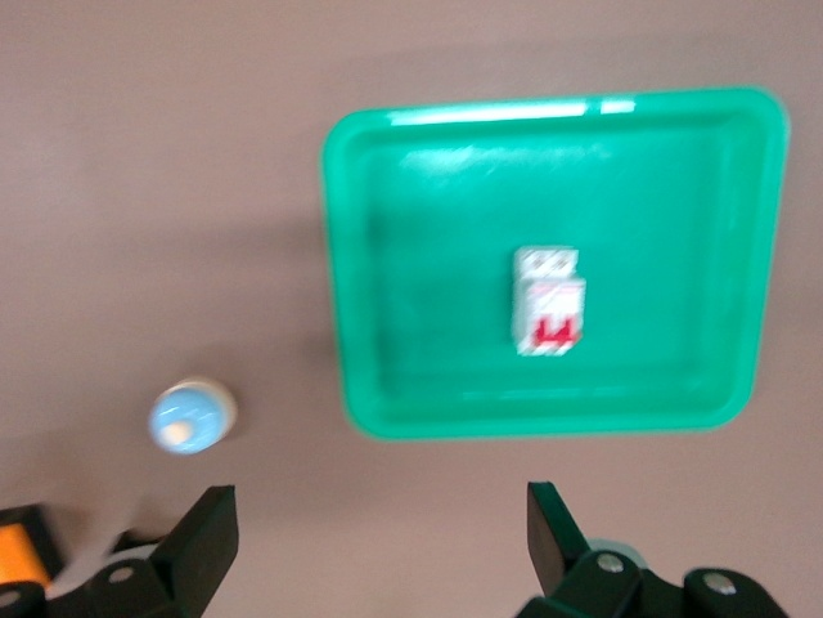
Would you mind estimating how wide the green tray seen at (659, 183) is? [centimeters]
33.3 cm wide.
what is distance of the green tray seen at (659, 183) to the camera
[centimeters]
I'd say 38.6 cm.
